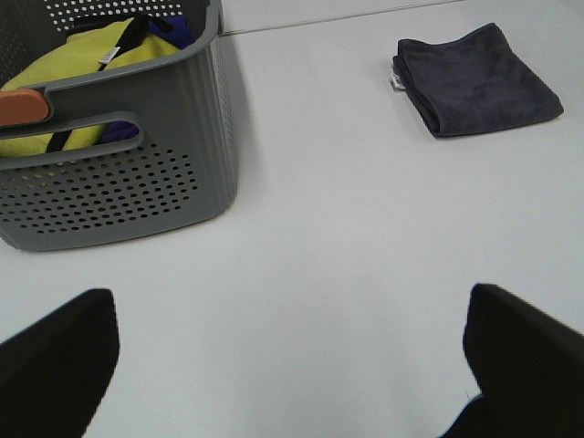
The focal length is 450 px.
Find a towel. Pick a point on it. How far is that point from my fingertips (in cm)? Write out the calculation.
Where the fingertips would meet: pixel (290, 317), depth: about 12.1 cm
Towel: pixel (469, 86), depth: about 52.9 cm
Forward = object depth - fingertip depth = 52.9 - 12.1 = 40.8 cm
Right of the fingertips: about 20.9 cm
Down from the fingertips: about -16.3 cm
Total distance = sqrt(forward^2 + right^2 + down^2) = sqrt(40.8^2 + 20.9^2 + (-16.3)^2) = 48.7 cm
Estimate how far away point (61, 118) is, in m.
0.308
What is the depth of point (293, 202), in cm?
45.3
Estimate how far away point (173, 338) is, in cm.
36.8
